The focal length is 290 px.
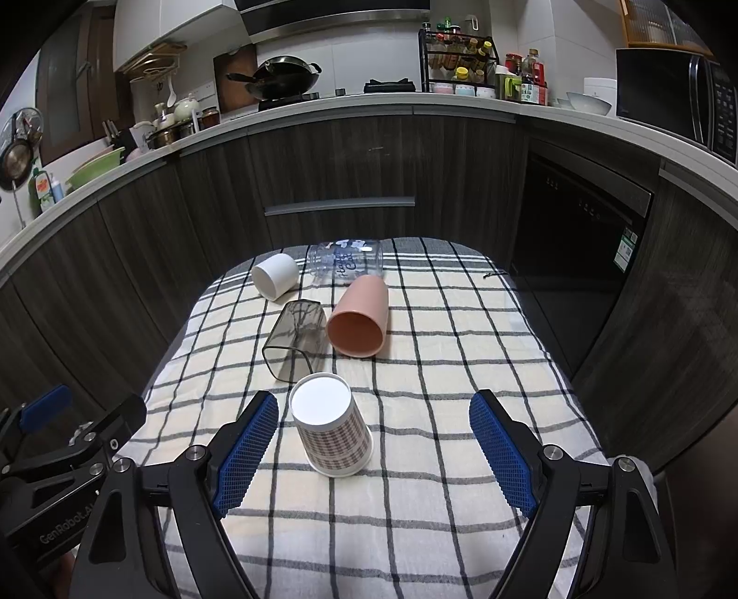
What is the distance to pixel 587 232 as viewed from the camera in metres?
0.53

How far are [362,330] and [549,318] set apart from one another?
2.267ft

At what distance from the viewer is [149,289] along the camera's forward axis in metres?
0.86

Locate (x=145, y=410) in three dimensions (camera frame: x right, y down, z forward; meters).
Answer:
(-0.125, 0.059, 0.114)

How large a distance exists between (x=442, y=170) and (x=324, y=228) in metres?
0.50

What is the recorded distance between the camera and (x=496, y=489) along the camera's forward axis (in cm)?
21.2

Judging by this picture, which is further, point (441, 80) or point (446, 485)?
point (441, 80)

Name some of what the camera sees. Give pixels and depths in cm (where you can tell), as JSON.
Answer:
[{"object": "checked cloth", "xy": [439, 370], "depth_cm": 34.2}, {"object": "plaid paper cup", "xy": [333, 431], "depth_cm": 20.4}, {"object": "white cup", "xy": [275, 276], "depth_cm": 45.1}, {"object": "pink cup", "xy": [359, 319]}, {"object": "smoky square cup", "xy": [295, 342], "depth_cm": 31.2}, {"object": "clear glass jar", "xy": [349, 264]}]

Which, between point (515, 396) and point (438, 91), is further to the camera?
point (438, 91)

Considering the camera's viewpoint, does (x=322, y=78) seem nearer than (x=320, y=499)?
No

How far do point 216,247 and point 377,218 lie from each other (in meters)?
0.76

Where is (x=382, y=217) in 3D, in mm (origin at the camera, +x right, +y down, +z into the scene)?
(51, -313, 1062)

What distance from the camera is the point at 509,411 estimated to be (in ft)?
0.92

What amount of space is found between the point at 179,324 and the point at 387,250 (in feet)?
3.28

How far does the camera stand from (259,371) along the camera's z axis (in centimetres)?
35.8

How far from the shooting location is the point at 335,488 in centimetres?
23.2

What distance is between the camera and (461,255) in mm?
552

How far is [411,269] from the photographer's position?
1.723ft
